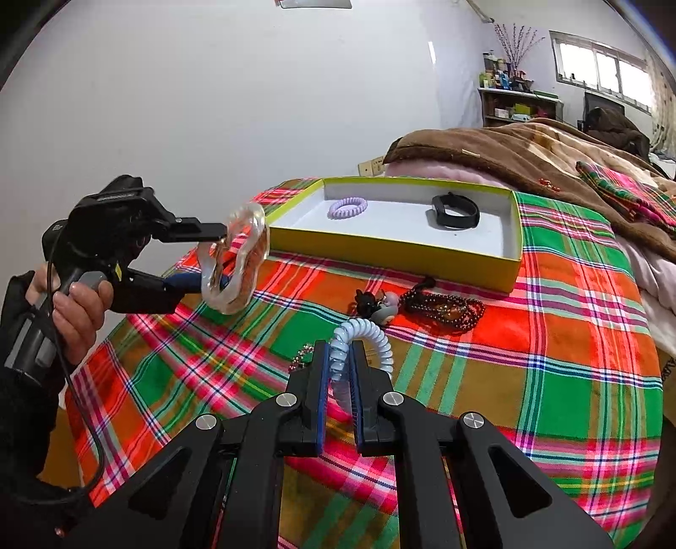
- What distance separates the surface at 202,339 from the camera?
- approximately 218 millimetres
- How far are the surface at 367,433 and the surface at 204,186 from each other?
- approximately 1003 millimetres
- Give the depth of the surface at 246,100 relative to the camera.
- approximately 764 millimetres
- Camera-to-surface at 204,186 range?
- approximately 835 millimetres
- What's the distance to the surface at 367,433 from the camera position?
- approximately 69 millimetres
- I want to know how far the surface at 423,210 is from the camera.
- approximately 304 millimetres
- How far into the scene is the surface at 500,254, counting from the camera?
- approximately 214 millimetres
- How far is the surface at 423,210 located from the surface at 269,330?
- approximately 231 millimetres
